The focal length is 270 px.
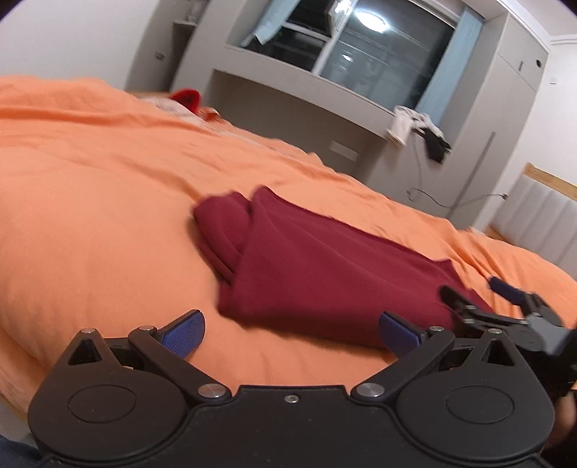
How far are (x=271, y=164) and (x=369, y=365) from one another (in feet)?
1.555

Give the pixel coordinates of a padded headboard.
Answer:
(534, 219)

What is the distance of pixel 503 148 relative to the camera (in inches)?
60.61

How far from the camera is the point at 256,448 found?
0.045 metres

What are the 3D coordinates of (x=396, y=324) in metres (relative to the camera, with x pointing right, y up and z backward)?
(0.049, -0.037, -0.119)

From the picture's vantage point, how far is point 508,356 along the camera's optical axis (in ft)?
0.209

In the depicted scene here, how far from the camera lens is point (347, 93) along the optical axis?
1.565 metres

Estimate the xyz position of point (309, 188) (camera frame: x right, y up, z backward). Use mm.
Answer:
(32, 122, -557)

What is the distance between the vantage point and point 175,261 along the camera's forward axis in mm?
180

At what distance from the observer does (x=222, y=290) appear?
0.186 meters

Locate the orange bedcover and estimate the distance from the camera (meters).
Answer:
(89, 201), 0.167 meters

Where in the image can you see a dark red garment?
(318, 266)

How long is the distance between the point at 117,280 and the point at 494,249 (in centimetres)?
88.0

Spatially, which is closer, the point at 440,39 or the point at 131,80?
the point at 131,80

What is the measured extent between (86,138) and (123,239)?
0.987ft

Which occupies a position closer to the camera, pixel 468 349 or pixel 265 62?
pixel 468 349

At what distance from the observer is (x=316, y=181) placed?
0.636 meters

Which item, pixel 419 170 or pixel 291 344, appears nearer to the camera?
pixel 291 344

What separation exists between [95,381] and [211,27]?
2.132 meters

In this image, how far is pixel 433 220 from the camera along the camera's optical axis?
2.442ft
